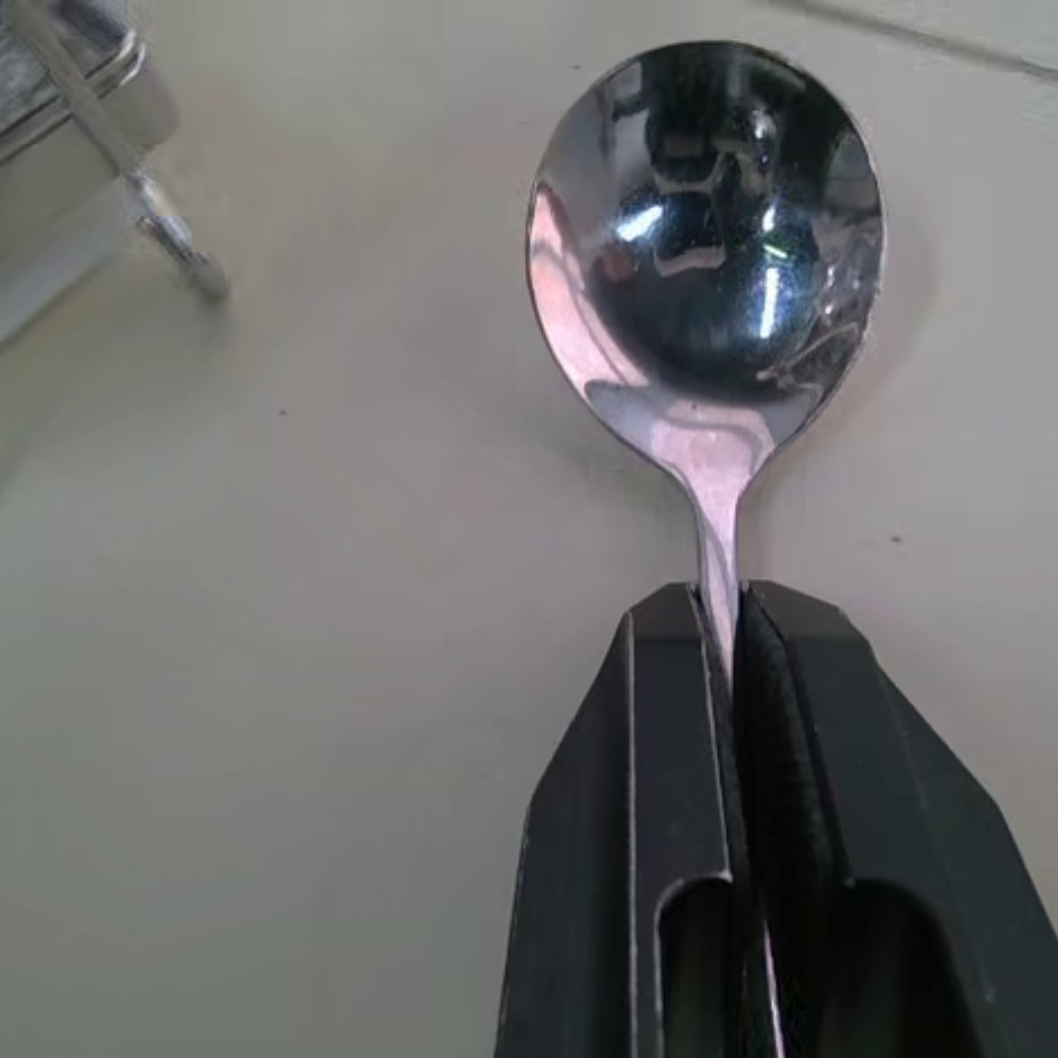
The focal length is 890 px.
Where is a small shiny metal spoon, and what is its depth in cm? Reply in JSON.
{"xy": [707, 219], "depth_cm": 10.6}
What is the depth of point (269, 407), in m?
0.120
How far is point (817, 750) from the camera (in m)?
0.065
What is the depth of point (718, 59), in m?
0.104
